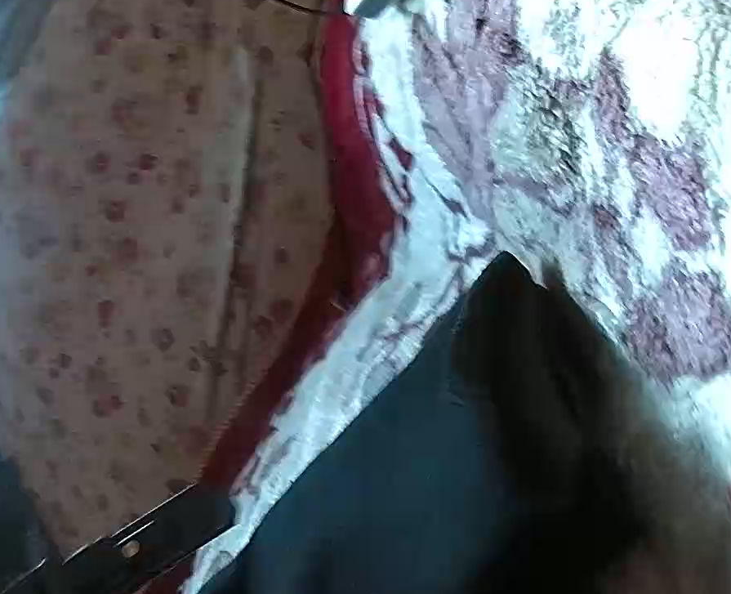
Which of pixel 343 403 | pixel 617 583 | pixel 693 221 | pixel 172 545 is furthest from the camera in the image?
pixel 343 403

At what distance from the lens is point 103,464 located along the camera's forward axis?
21.66 inches

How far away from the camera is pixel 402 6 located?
0.183m

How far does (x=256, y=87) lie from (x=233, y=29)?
8.5 centimetres

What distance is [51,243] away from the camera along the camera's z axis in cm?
52.9

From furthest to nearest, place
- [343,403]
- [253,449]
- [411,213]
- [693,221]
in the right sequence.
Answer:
1. [253,449]
2. [411,213]
3. [343,403]
4. [693,221]

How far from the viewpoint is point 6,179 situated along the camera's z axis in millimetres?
514

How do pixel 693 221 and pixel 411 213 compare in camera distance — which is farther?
pixel 411 213

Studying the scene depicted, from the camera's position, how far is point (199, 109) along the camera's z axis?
1.594 ft

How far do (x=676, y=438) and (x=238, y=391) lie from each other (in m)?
0.452

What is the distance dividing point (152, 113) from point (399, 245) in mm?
356

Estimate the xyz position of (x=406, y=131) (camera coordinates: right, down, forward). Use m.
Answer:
(0.019, -0.084, 0.245)

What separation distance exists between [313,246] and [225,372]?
0.153m

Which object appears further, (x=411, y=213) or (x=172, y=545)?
(x=411, y=213)

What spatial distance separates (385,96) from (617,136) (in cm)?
18.9

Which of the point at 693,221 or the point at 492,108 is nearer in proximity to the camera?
the point at 693,221

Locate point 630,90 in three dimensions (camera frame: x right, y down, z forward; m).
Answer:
(0.042, -0.038, 0.072)

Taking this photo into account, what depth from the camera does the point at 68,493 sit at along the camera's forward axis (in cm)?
58.2

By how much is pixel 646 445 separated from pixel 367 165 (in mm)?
290

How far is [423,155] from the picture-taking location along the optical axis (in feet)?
0.785

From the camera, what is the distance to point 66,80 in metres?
0.483

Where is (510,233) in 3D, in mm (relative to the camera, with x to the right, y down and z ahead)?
(50, -24, 171)

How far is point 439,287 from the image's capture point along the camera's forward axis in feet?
0.806
